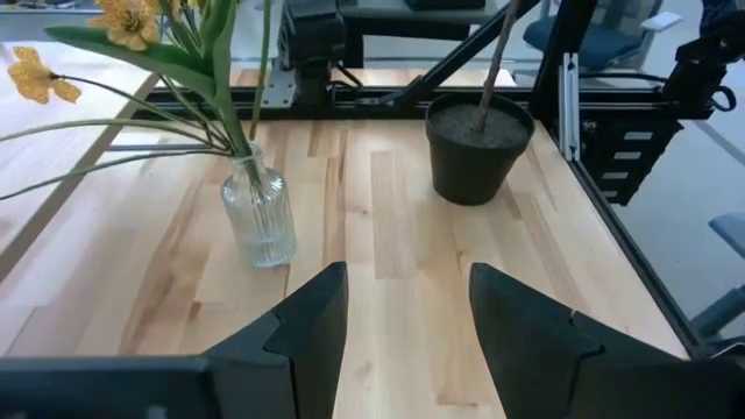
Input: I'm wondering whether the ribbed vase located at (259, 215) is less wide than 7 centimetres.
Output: Yes.
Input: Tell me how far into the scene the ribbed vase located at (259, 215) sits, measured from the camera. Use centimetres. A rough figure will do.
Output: 34 centimetres.
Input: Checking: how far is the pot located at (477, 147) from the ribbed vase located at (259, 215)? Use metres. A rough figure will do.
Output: 0.23 metres.
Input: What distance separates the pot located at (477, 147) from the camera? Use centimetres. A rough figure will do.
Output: 39 centimetres.
